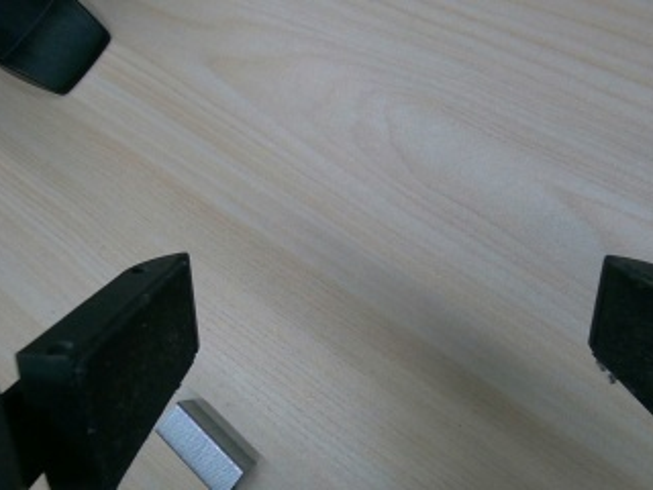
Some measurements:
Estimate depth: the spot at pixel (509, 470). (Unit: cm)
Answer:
13.3 centimeters.
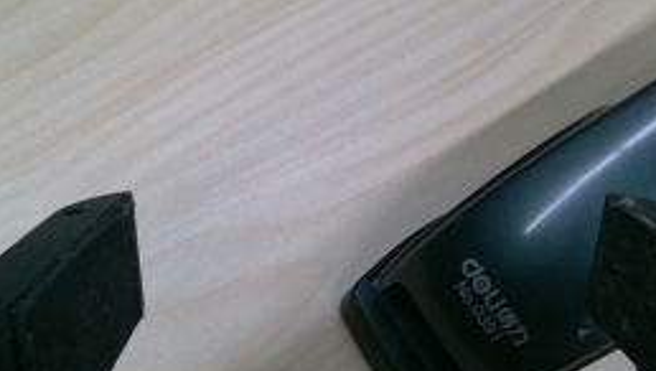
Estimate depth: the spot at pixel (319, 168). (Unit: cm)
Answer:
17.7 centimeters.
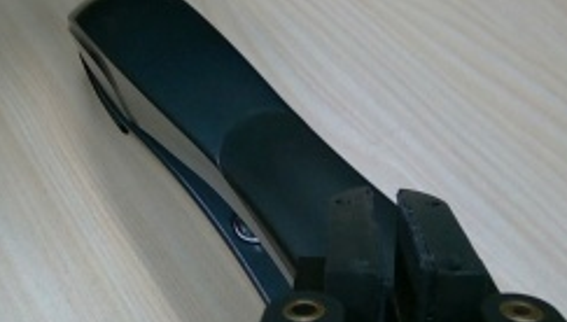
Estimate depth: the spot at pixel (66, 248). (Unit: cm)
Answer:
23.3 centimeters.
